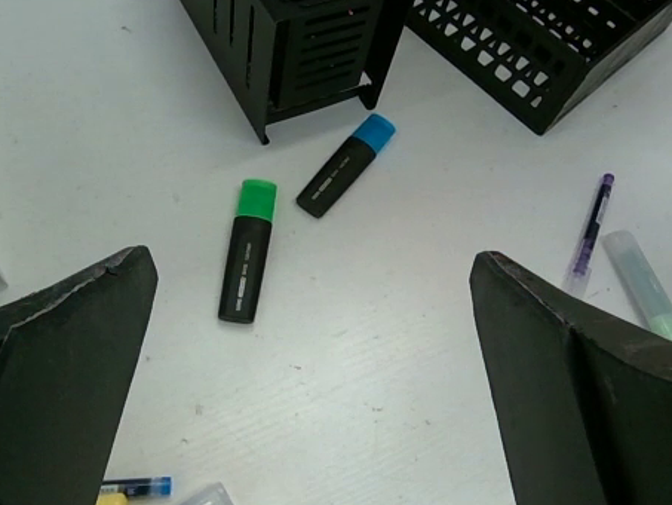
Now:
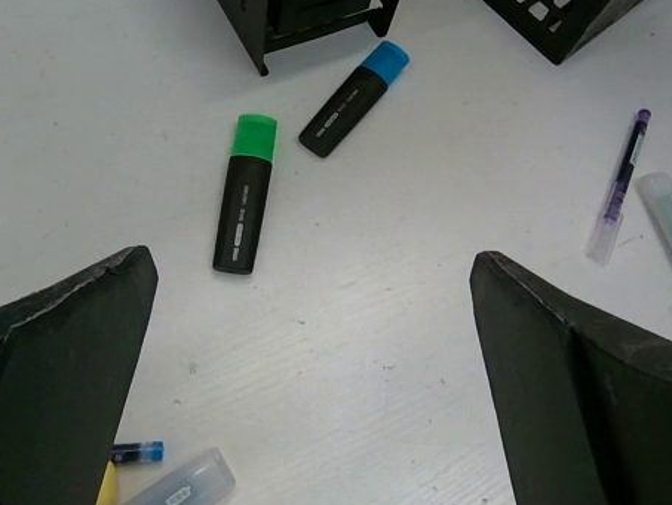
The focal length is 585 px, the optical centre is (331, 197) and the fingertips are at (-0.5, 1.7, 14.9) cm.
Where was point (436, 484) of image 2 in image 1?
out of view
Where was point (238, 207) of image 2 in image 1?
[241, 262]
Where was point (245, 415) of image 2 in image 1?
[246, 453]
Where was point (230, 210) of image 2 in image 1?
[234, 265]
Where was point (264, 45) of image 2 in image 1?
[266, 117]
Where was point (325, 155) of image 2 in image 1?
[320, 215]
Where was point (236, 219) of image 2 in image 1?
[239, 273]
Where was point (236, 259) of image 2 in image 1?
[239, 309]
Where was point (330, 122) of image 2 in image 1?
[324, 186]
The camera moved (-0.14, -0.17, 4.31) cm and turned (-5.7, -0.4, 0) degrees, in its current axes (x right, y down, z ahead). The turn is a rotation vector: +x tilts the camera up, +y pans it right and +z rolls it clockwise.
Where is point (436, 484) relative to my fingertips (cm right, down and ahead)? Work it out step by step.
In image 1: out of view, so can't triangulate
Depth by eye ≈ 31.7 cm
Right of the camera ≈ 5.8 cm
Down from the camera ≈ 15.7 cm
From the fingertips = (right, down, depth) − fingertips = (5.8, 15.7, 31.7) − (-0.5, 1.7, 14.9) = (6.3, 14.0, 16.8) cm
Between the fingers? no
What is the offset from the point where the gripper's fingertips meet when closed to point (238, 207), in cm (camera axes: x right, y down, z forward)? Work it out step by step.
In image 1: (241, 262)
Lens distortion: small
Corrected for the turn = (241, 262) rotated by (5.7, 0.4, 0) degrees = (246, 203)
Disparity in x = 246 − 238 = 8 px, too small to triangulate
Depth by eye ≈ 35.3 cm
Right of the camera = (x − centre x) × depth ÷ focal length = (238 − 331) × 35.3 ÷ 585 = -5.6 cm
Down from the camera = (y − centre y) × depth ÷ focal length = (207 − 197) × 35.3 ÷ 585 = 0.6 cm
From the fingertips = (right, down, depth) − fingertips = (-5.6, 0.6, 35.3) − (-0.5, 1.7, 14.9) = (-5.1, -1.1, 20.4) cm
Between the fingers? no
